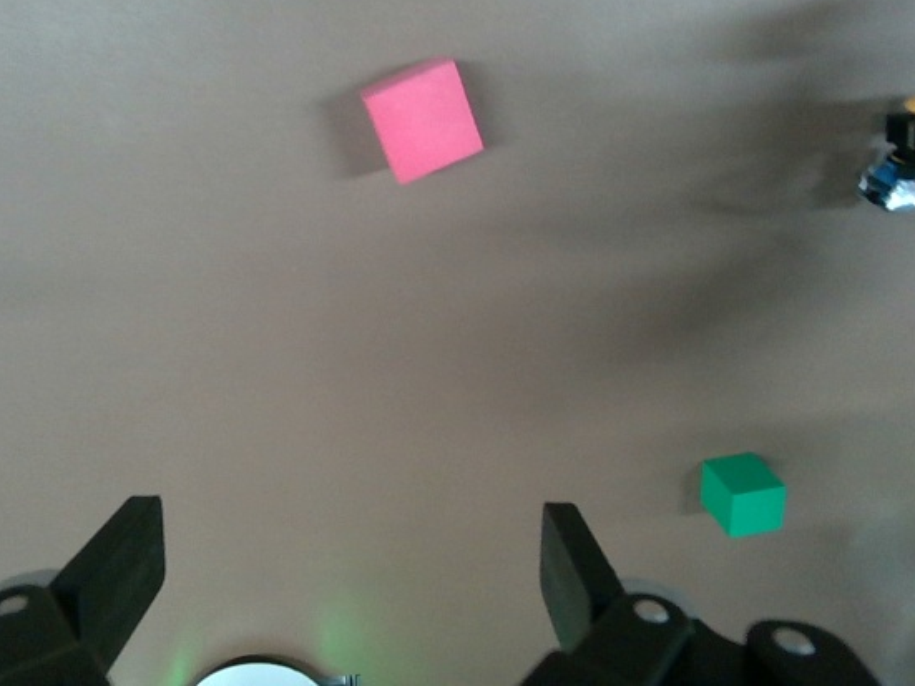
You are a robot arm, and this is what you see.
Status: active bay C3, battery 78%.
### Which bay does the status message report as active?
The active bay is C3.

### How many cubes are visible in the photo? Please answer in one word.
Two

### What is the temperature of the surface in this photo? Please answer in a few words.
The photo cannot show that.

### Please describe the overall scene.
A pink block and a green block rest on a plain greyish-beige surface marked by soft shadows. Black gripper parts extend into view from the bottom corners, with a round white object between them at the lower edge. A partly visible dark and shiny blue object appears at the right edge.

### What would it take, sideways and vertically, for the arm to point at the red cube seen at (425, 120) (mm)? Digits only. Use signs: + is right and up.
[30, 150]

